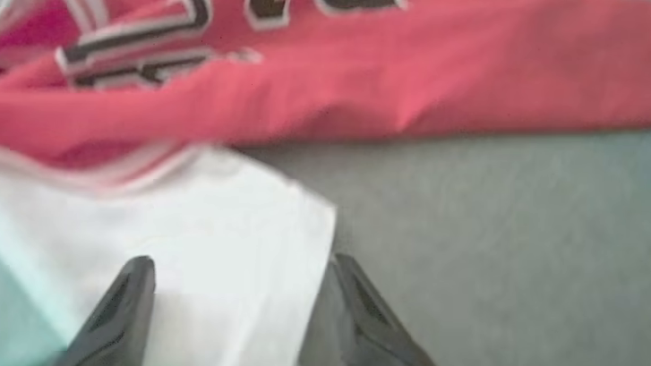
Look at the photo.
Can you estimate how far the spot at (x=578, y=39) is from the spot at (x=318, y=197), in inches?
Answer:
5.8 in.
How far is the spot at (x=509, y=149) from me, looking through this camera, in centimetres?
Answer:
19.0 cm.
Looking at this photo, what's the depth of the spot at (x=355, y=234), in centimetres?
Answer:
14.5 cm.
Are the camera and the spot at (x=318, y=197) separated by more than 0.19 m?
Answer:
No.
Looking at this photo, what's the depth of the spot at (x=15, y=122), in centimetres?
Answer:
12.0 cm.
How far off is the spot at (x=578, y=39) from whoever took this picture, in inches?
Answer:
8.7 in.
